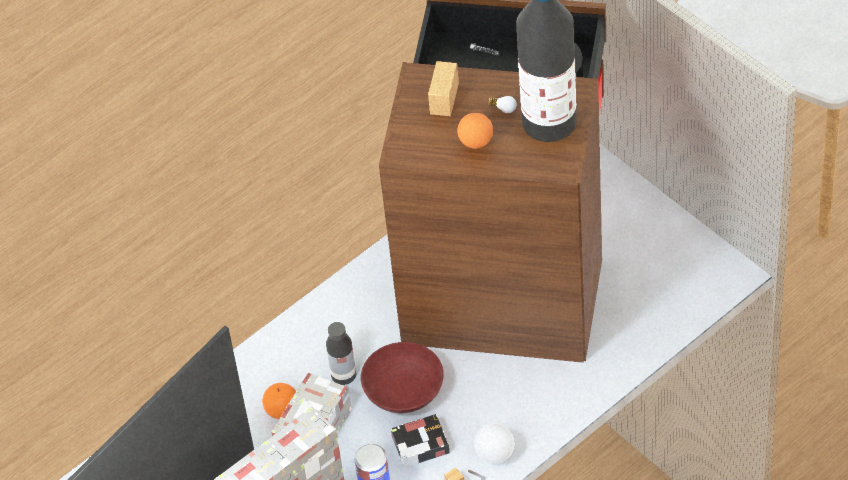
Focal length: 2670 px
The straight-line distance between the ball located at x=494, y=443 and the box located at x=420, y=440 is 0.13 m.
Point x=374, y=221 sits 5.96 m from the camera.
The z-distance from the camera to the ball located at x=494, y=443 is 4.41 m.
